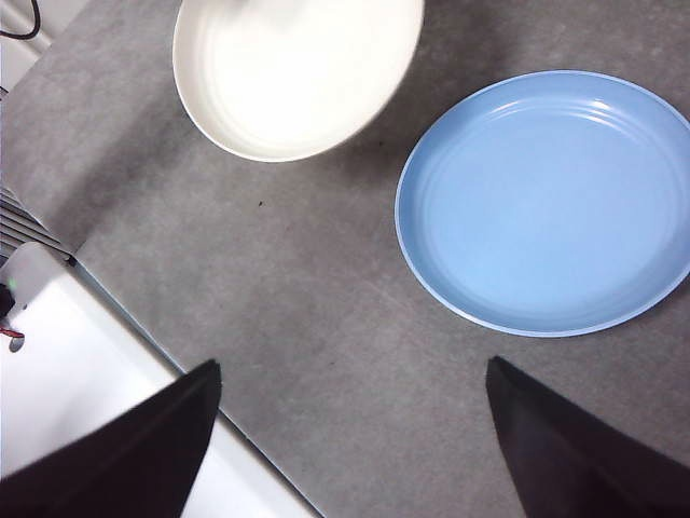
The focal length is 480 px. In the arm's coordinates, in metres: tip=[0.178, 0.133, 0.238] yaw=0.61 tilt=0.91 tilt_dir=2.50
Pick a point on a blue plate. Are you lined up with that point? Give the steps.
Blue plate: at (542, 200)
Going straight down, the gripper lands at: (486, 456)
Offset right in the picture ≈ 0.061 m
Offset up in the picture ≈ 0.167 m
Picture right, in the arm's axes = (cos(yaw), sin(yaw)) = (cos(0.61), sin(0.61)) = (0.820, 0.573)
Picture up, in the arm's axes = (-sin(yaw), cos(yaw)) = (-0.573, 0.820)
Move = offset right * picture right + offset up * picture up = 0.061 * (0.820, 0.573) + 0.167 * (-0.573, 0.820) = (-0.046, 0.172) m
Target = tip + move = (0.178, 0.133) + (-0.046, 0.172) = (0.132, 0.305) m
Length of the move = sqrt((-0.046)^2 + 0.172^2) = 0.178 m
Lined up (within 0.02 m)? 0.178 >= 0.02, so no
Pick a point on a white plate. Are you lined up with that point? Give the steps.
White plate: at (281, 80)
Going straight down, the gripper lands at: (486, 456)
Offset right in the picture ≈ -0.109 m
Offset up in the picture ≈ 0.264 m
Picture right, in the arm's axes = (cos(yaw), sin(yaw)) = (cos(0.61), sin(0.61)) = (0.820, 0.573)
Picture up, in the arm's axes = (-sin(yaw), cos(yaw)) = (-0.573, 0.820)
Move = offset right * picture right + offset up * picture up = -0.109 * (0.820, 0.573) + 0.264 * (-0.573, 0.820) = (-0.241, 0.154) m
Target = tip + move = (0.178, 0.133) + (-0.241, 0.154) = (-0.063, 0.287) m
Length of the move = sqrt((-0.241)^2 + 0.154^2) = 0.286 m
Lined up (within 0.02 m)? 0.286 >= 0.02, so no
